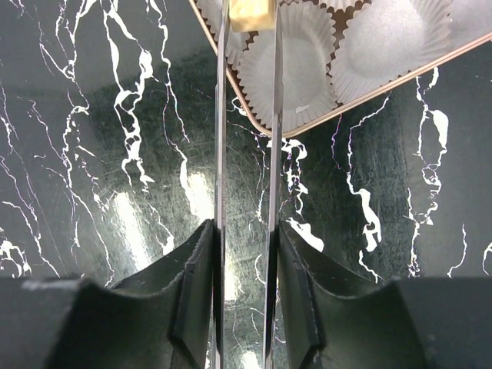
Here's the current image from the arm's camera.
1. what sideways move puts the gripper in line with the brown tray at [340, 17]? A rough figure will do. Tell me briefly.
Roughly 57 mm to the right.
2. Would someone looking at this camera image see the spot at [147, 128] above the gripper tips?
Yes.
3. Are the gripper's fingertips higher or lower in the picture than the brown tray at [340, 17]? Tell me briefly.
The gripper's fingertips are lower in the picture.
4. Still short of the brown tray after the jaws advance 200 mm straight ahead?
No.
